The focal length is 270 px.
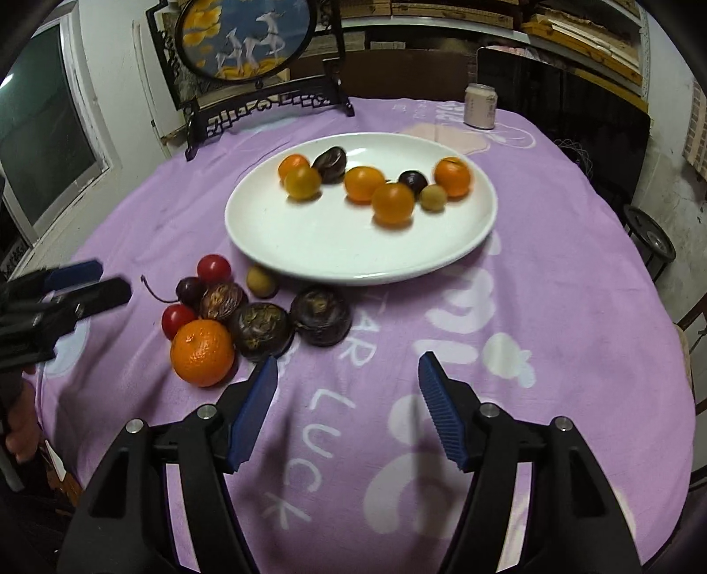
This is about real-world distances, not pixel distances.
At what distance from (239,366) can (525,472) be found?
7.49 inches

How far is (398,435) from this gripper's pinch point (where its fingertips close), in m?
0.050

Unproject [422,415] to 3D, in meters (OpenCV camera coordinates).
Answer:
(0.040, 0.071, 0.137)

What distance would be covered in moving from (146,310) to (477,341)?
277mm

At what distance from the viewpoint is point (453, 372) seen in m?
0.150

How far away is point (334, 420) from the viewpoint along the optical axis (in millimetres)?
141

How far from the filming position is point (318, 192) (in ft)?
0.916

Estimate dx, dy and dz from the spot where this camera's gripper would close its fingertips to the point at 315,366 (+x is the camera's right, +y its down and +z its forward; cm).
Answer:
(-2.3, 1.2, 3.5)

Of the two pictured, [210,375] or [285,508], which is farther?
[210,375]

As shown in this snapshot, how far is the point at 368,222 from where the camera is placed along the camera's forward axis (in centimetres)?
23.8

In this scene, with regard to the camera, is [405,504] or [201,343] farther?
[201,343]

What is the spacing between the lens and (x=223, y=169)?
379 millimetres

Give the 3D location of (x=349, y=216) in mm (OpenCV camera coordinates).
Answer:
(-1, -67, 247)

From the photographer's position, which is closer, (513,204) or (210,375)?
(210,375)

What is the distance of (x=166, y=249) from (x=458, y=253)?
29.6cm

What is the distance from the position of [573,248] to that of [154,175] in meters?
0.751

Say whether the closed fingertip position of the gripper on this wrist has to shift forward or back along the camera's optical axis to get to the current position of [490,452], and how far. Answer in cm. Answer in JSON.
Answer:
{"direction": "back", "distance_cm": 7.3}

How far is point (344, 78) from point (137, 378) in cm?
131.6

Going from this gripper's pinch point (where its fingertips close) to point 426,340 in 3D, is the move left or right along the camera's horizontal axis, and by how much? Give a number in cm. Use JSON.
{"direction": "right", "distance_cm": 4.7}

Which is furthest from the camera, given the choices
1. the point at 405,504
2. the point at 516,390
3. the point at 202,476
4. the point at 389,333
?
the point at 389,333

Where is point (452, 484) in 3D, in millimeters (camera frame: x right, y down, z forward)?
(53, 102, 107)

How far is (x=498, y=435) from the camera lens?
62 mm

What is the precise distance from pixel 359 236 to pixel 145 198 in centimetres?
43.8

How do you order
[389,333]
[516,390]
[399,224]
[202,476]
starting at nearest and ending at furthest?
[202,476], [516,390], [389,333], [399,224]

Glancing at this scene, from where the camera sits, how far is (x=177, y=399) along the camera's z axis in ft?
0.496

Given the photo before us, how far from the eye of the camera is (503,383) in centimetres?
13.8

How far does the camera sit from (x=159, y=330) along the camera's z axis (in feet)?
0.614
